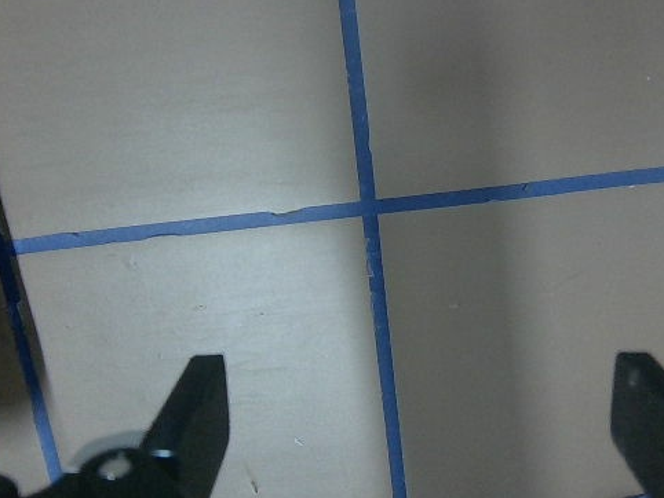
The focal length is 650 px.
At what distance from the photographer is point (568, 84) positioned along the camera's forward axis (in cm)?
38.0

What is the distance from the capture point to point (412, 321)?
0.428 metres

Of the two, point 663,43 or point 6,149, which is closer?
point 663,43

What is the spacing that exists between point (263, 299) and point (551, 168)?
0.202 metres

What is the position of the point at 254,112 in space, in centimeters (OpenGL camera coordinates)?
(-4.7, 8.4, -39.2)

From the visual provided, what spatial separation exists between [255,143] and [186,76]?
5.7 centimetres

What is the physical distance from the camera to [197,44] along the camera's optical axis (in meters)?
0.382

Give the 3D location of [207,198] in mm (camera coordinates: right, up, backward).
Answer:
(-78, 32, -408)

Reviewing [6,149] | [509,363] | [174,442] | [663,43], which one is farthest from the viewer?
[509,363]

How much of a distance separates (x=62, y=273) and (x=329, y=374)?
18.5 centimetres

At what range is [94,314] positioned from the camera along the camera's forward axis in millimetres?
434

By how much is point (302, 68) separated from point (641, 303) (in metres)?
0.268

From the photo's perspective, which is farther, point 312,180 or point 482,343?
point 482,343

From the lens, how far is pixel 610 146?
38.9 cm

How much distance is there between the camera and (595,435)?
44.7 centimetres

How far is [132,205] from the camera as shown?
1.350 feet

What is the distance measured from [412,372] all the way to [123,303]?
19.6cm

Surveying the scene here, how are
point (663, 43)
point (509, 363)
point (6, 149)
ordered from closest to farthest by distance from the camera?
point (663, 43) < point (6, 149) < point (509, 363)

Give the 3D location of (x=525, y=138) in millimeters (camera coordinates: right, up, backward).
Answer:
(120, 69, -390)

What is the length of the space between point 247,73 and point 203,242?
11.1 centimetres

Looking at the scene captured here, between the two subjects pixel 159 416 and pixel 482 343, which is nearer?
pixel 159 416

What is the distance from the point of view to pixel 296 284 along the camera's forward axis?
423mm

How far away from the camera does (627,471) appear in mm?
454
